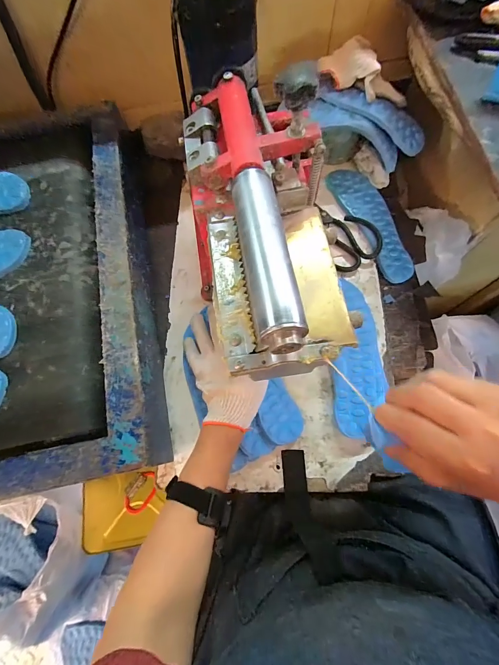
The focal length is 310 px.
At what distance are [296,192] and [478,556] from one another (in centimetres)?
48.2

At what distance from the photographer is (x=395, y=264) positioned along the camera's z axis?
0.536 m

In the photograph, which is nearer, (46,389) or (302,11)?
(46,389)

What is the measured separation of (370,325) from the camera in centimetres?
47.9

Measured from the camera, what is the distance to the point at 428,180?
0.629 metres

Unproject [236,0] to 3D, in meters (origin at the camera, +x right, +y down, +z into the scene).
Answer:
(-0.014, -0.359, 0.337)

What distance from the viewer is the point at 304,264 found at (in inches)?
12.40

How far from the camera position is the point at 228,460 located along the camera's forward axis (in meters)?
0.377

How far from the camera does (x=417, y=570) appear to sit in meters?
0.332

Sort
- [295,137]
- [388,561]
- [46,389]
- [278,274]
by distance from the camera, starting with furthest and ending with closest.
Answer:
1. [46,389]
2. [388,561]
3. [295,137]
4. [278,274]

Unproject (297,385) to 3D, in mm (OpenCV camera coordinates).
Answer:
(72, 80, 469)

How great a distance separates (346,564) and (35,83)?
80.9 centimetres

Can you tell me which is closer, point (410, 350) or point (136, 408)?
point (136, 408)

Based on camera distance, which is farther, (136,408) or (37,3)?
(37,3)

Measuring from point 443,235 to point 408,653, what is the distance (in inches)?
22.20

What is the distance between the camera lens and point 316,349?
0.277m

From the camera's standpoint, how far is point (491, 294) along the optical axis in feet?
2.647

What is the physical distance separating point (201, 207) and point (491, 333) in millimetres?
757

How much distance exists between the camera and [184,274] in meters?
0.544

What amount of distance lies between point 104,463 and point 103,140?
0.497 meters

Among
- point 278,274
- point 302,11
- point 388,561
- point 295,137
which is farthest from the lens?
point 302,11

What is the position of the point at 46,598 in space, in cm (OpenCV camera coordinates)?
(-37.3, 48.9, 57.4)

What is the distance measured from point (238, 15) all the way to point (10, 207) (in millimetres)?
415
